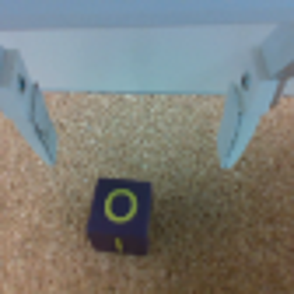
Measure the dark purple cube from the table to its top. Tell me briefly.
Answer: It's 3.5 cm tall.
